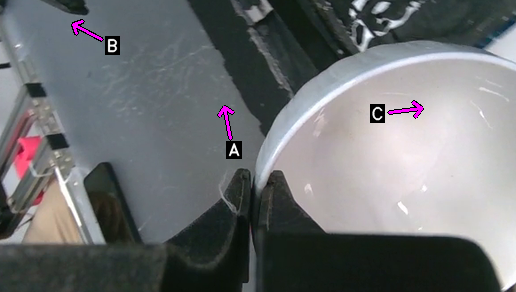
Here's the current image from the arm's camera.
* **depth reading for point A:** 427 millimetres
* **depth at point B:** 608 millimetres
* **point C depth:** 158 millimetres
